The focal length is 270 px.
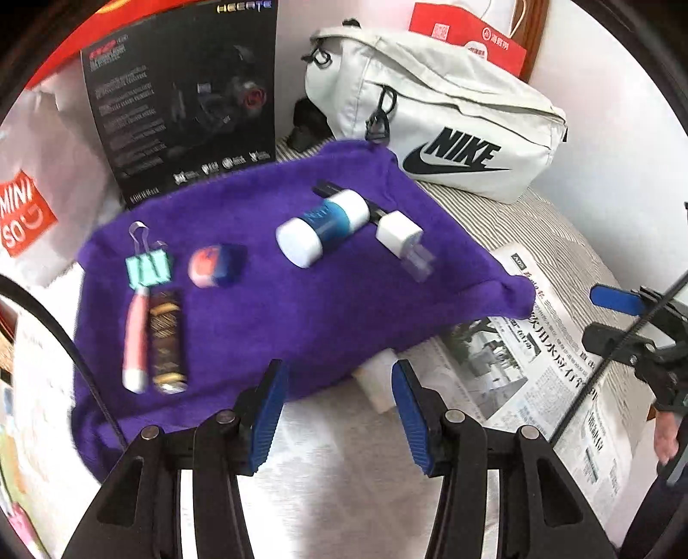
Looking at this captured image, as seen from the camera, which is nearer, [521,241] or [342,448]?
[342,448]

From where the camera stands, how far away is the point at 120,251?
0.19 meters

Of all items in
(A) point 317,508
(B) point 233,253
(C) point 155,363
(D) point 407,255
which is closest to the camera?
(A) point 317,508

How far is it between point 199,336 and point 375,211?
0.19 meters

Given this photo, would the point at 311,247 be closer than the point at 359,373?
No

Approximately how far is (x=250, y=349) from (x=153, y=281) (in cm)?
11.1

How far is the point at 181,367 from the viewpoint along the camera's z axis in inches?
5.91

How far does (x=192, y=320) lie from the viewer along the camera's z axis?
0.17 meters

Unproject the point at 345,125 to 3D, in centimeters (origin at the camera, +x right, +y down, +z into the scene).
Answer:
(0.6, -20.2, 25.9)

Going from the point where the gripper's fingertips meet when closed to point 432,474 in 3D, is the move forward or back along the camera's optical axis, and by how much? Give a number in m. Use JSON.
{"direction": "back", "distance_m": 0.069}

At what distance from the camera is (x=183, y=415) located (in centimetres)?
11.5

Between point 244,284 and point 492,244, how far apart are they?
10.31 inches

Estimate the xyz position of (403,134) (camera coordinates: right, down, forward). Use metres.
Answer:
(0.070, -0.182, 0.245)

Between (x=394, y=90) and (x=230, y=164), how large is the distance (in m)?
0.21

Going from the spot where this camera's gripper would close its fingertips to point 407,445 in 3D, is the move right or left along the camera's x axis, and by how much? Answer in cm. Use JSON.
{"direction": "right", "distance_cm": 4.4}

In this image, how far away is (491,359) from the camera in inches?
7.23

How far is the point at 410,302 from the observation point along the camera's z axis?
201 millimetres

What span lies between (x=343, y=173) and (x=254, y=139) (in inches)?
4.79

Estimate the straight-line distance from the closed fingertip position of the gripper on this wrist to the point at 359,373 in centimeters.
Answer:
2.8

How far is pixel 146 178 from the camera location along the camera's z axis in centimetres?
22.7

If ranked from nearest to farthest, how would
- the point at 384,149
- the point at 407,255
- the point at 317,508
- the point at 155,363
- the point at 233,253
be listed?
the point at 317,508 < the point at 155,363 < the point at 233,253 < the point at 407,255 < the point at 384,149

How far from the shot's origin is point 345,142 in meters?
0.27

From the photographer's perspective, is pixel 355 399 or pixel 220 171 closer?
pixel 355 399

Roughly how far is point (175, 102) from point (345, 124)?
0.641ft

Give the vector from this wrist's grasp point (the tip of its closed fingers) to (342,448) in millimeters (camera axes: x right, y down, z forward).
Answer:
(1, 57, 13)

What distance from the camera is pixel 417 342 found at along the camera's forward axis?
17.1cm

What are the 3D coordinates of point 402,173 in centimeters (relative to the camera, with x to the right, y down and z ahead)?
(6.6, -13.4, 25.3)
